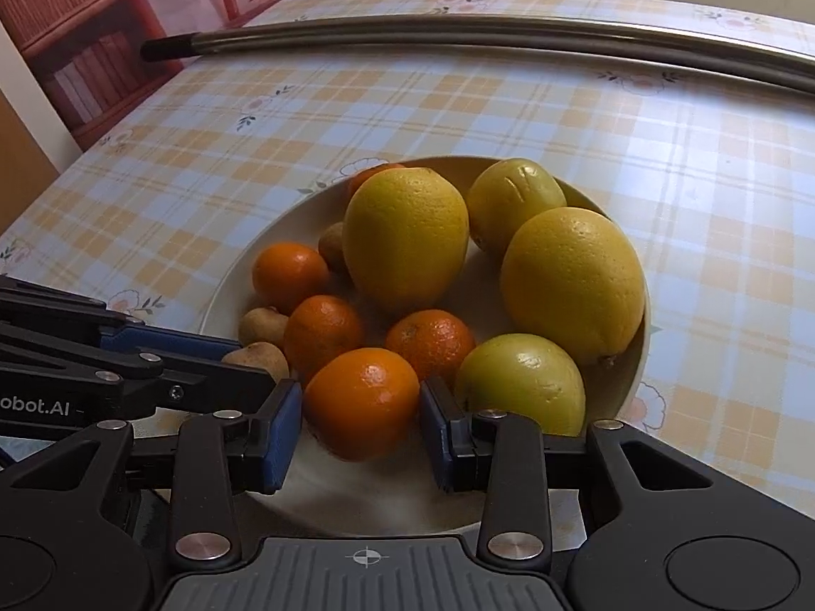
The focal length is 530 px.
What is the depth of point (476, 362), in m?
0.167
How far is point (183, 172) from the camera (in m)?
0.409
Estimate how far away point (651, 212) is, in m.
0.243
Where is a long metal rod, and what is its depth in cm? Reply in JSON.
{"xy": [528, 36], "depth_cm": 37.3}
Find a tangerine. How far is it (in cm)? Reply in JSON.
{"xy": [362, 402], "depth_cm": 14.2}
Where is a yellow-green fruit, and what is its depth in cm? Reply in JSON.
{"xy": [520, 385], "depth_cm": 15.5}
